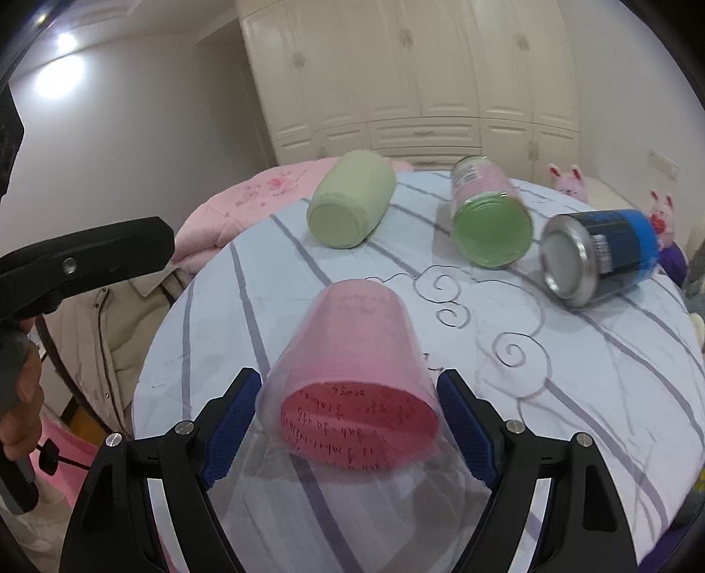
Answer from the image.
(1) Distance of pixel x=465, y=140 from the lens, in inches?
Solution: 58.9
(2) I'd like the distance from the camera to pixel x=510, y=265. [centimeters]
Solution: 19.1
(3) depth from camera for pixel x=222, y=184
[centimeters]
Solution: 258.9
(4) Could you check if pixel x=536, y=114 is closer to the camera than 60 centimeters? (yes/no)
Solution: No.
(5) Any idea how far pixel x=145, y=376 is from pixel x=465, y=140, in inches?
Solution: 79.3
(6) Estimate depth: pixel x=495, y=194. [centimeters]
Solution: 16.0
